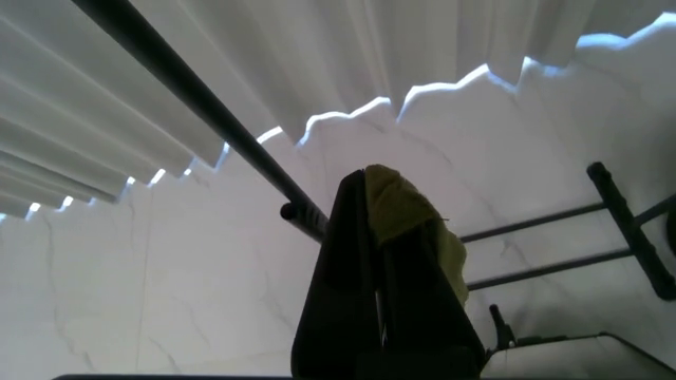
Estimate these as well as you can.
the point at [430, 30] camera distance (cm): 106
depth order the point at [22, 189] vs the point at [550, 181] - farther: point at [22, 189]
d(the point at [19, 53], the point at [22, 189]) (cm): 83
